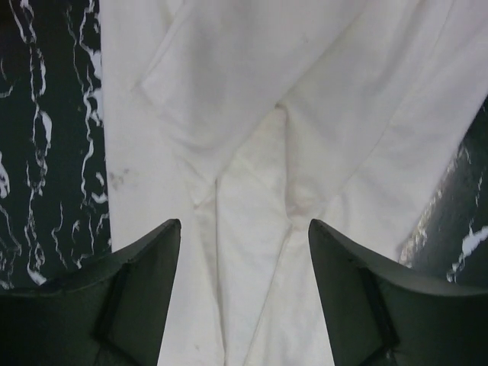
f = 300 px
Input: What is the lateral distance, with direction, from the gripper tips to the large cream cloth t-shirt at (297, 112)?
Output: Right 3.9 cm.
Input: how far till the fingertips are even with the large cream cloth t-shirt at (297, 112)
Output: 10.1 cm.
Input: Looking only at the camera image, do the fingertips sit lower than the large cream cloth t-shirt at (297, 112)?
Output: Yes.
